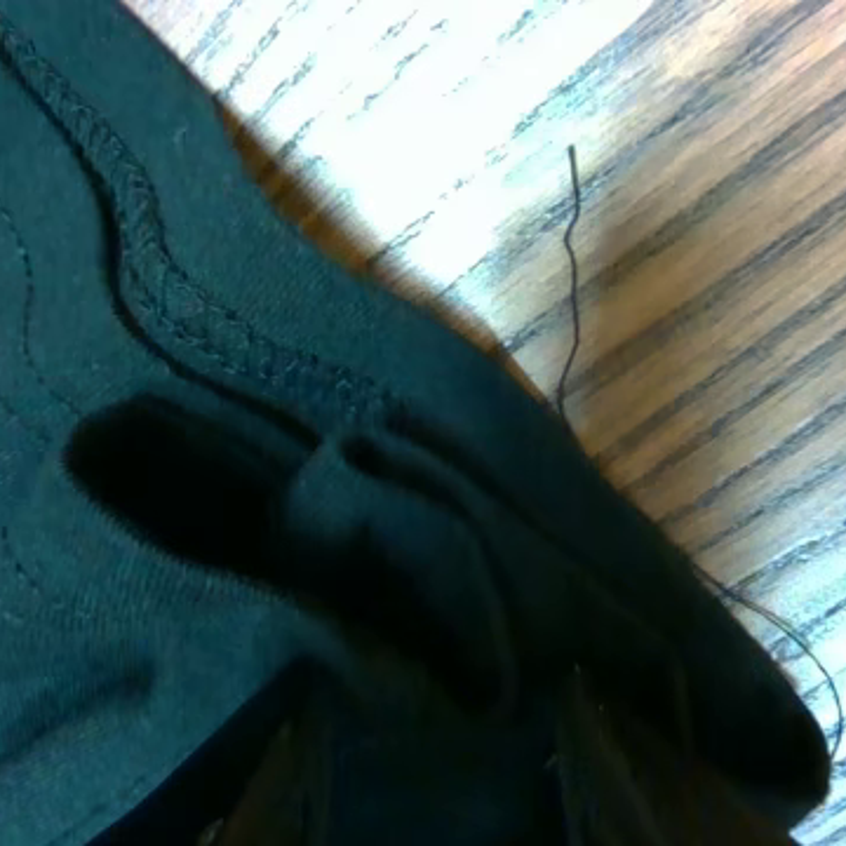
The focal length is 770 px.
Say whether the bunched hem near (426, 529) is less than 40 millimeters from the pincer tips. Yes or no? yes
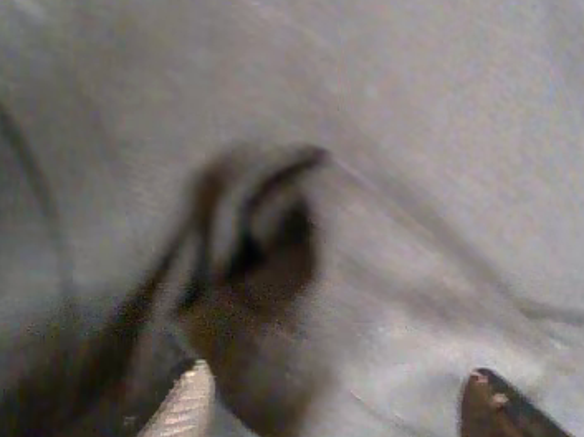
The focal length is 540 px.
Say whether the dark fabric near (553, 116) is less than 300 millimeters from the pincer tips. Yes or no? yes
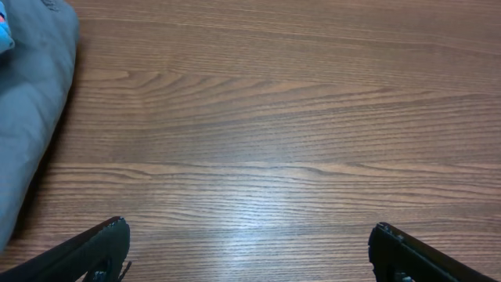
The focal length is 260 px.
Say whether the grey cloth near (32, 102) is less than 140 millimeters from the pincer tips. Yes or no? no
